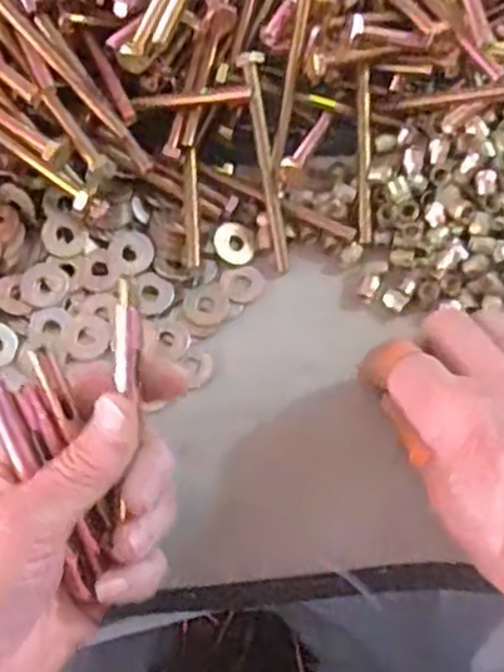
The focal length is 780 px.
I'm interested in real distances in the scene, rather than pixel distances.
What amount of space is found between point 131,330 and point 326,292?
128 mm

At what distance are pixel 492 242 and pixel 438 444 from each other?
0.127 meters

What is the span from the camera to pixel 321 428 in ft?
1.120

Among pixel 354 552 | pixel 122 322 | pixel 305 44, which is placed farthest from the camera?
pixel 305 44

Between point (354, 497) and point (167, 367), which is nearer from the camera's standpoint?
point (167, 367)

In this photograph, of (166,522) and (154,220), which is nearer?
(166,522)

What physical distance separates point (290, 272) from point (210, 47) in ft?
0.383

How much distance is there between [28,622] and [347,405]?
0.157m

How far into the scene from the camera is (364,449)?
34.0 centimetres

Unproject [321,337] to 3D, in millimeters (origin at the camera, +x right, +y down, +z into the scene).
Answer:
(32, 1, 365)

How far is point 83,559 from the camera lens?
0.947ft

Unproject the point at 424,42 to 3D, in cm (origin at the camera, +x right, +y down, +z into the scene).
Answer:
(8.1, -13.8, 37.3)

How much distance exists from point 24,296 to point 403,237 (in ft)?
0.600

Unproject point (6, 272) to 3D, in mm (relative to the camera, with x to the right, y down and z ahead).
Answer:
(-115, -30, 364)

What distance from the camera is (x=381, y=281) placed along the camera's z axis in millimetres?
375

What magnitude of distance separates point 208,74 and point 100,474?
21.2cm

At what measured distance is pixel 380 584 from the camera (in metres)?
0.338

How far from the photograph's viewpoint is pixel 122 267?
14.58 inches

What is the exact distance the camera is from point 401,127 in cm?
39.4

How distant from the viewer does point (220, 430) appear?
338 mm

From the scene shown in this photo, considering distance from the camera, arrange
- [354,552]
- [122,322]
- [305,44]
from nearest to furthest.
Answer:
1. [122,322]
2. [354,552]
3. [305,44]

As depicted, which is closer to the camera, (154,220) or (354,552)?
(354,552)

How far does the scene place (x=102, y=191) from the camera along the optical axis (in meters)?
0.380
